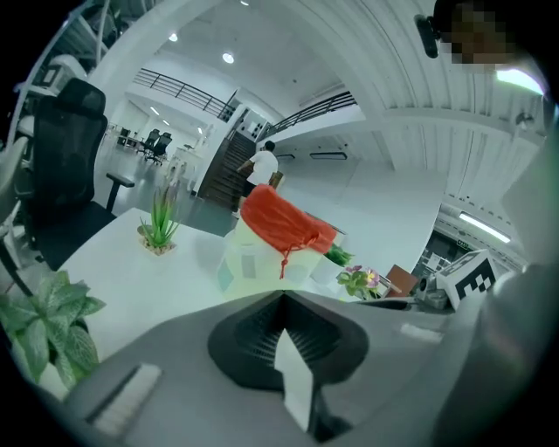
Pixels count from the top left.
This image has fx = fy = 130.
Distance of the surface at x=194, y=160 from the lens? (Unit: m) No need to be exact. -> 2.1
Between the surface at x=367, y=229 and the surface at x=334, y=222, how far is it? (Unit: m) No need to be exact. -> 0.7
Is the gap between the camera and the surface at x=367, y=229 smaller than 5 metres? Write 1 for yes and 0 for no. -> 1
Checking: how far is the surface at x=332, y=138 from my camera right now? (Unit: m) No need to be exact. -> 2.5
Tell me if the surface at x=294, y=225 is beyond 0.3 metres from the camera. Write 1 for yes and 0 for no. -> 0
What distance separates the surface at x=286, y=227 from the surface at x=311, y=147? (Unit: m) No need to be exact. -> 3.9
